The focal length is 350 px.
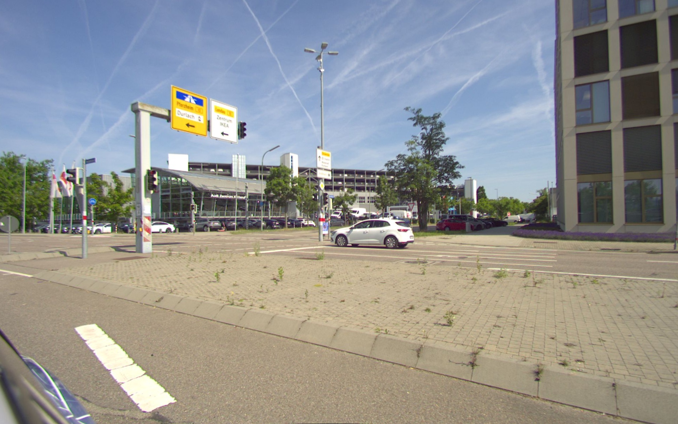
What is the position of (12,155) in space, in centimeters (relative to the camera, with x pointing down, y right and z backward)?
(-847, -5103, -5593)

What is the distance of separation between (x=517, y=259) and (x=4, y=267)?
16355mm

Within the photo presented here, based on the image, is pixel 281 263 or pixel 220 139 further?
pixel 220 139

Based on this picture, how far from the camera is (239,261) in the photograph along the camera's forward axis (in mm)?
9505

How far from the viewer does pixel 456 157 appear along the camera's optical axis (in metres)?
33.1

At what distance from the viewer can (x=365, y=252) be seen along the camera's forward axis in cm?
1442

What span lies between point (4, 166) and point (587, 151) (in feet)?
252

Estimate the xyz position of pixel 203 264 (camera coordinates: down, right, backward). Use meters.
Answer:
(1.36, -3.39, -9.22)

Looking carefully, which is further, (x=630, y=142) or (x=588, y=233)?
(x=630, y=142)

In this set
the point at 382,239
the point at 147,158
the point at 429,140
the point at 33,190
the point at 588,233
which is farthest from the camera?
the point at 33,190

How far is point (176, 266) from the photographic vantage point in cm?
903

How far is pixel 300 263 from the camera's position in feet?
29.5

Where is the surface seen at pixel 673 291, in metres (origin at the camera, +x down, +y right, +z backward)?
(1.17, 5.09, -5.28)

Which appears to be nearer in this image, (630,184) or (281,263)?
(281,263)

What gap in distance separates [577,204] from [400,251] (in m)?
18.4

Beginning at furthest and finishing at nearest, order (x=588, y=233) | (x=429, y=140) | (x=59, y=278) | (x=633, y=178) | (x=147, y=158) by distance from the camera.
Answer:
1. (x=429, y=140)
2. (x=633, y=178)
3. (x=588, y=233)
4. (x=147, y=158)
5. (x=59, y=278)

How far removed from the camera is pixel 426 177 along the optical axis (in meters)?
31.0

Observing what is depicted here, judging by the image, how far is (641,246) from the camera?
60.3ft

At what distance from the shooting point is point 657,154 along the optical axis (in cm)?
2352

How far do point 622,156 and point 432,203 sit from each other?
45.8 ft

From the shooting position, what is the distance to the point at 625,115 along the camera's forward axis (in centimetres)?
2448

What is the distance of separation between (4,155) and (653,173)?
80.3 metres

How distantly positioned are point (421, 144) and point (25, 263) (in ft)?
104
